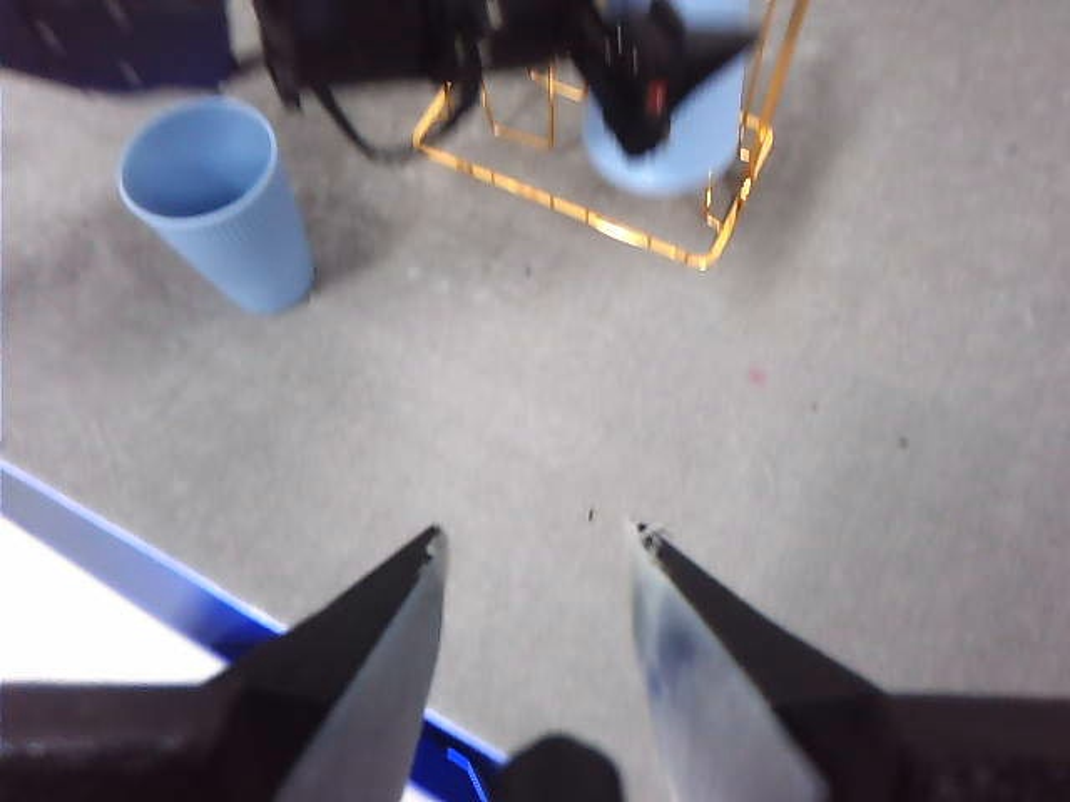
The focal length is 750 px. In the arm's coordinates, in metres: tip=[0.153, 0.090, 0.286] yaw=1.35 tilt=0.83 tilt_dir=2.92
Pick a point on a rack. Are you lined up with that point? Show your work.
Rack: at (569, 209)
Going straight down, the gripper lands at: (540, 694)
Error right in the image ~ 0.016 m
Error up in the image ~ 0.305 m
Image right, in the arm's axes = (cos(yaw), sin(yaw)) = (cos(1.35), sin(1.35)) = (0.219, 0.976)
Image up, in the arm's axes = (-sin(yaw), cos(yaw)) = (-0.976, 0.219)
Move = error right * image right + error up * image up = 0.016 * (0.219, 0.976) + 0.305 * (-0.976, 0.219) = (-0.294, 0.082) m
Goal = tip + move = (0.153, 0.090) + (-0.294, 0.082) = (-0.141, 0.172) m
Distance to move = sqrt((-0.294)**2 + 0.082**2) = 0.305 m
Lined up (within 0.02 m)? 0.305 >= 0.02, so no
